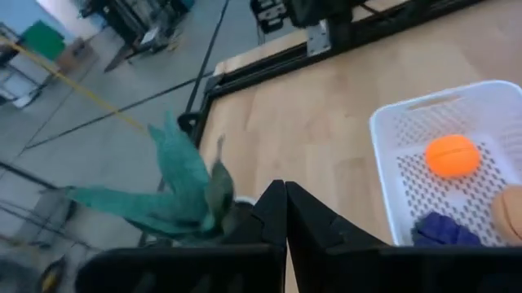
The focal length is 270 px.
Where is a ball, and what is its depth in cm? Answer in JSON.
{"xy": [453, 155], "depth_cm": 29.5}
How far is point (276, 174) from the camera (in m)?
0.455
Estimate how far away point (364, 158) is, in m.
0.396
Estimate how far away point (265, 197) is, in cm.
9.0
